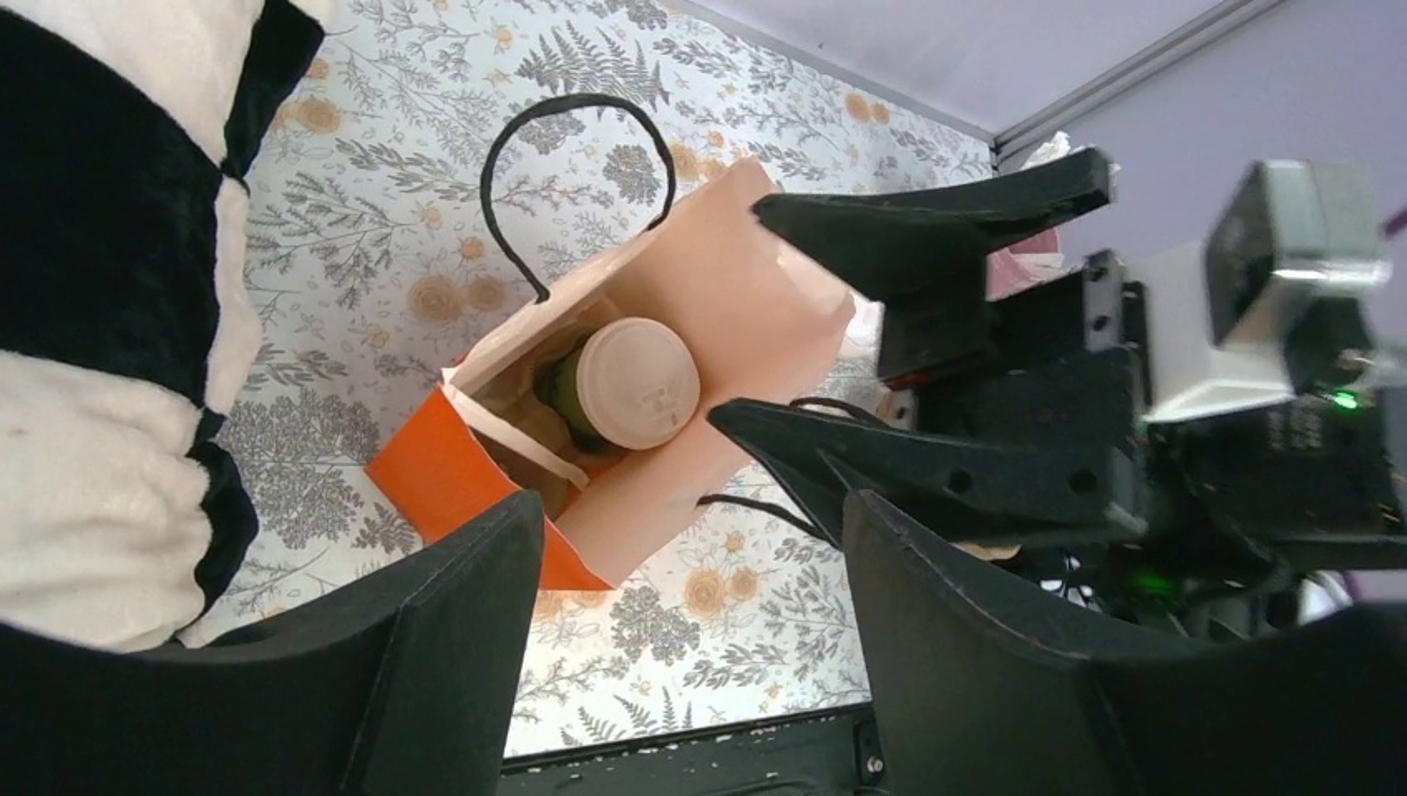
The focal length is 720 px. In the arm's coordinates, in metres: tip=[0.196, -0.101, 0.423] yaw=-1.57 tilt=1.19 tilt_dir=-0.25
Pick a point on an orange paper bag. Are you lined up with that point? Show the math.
Orange paper bag: pixel (710, 277)
Spot straight below the gripper: (383, 557)
Error right in the picture: about 0.149 m
Error up in the picture: about 0.174 m
Picture right, in the arm's axes = (cos(yaw), sin(yaw)) = (cos(-1.57), sin(-1.57)) = (0.001, -1.000)
Picture up, in the arm's axes = (-sin(yaw), cos(yaw)) = (1.000, 0.001)
Move = error right * picture right + error up * picture up = 0.149 * (0.001, -1.000) + 0.174 * (1.000, 0.001) = (0.174, -0.149) m
Goal = tip + move = (0.196, -0.101) + (0.174, -0.149) = (0.370, -0.250) m
Length of the move = sqrt(0.174^2 + (-0.149)^2) = 0.229 m
Lined up (within 0.02 m)? 0.229 >= 0.02, so no
